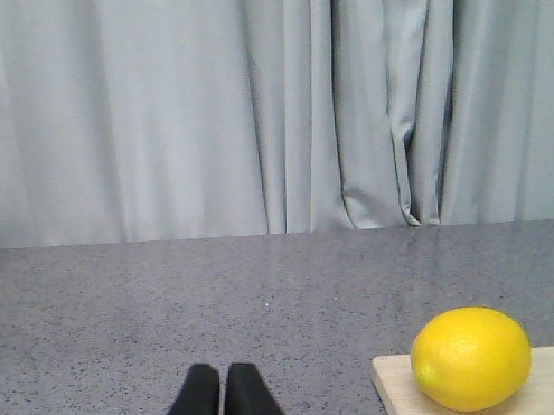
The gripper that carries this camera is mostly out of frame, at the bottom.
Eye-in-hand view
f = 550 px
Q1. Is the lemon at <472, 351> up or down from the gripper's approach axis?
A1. Shift down.

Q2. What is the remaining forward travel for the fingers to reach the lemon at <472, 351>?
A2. Around 20.6 cm forward.

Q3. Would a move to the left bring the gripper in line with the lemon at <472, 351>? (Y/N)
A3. N

